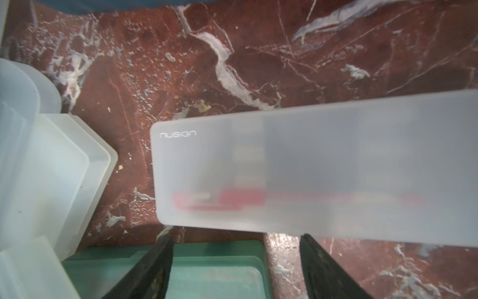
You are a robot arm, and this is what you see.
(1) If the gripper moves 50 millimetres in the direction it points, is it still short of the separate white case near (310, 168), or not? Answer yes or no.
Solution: No
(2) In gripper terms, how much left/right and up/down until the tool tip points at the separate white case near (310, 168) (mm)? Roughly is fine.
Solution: Translate 45 millimetres right and 32 millimetres up.
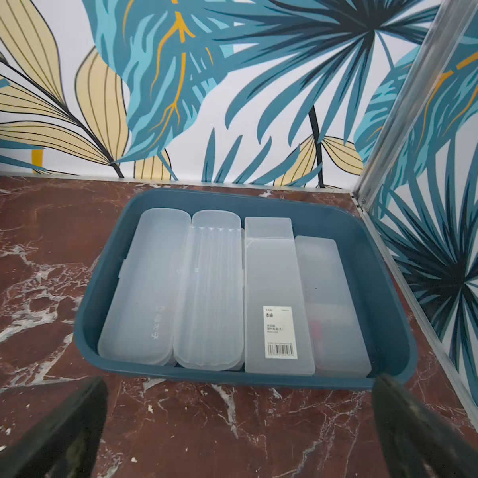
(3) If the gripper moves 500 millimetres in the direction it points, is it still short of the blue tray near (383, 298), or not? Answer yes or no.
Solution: No
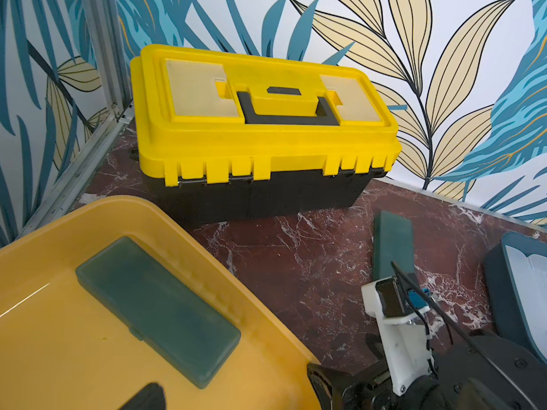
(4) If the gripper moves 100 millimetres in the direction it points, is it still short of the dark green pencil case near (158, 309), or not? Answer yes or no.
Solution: Yes
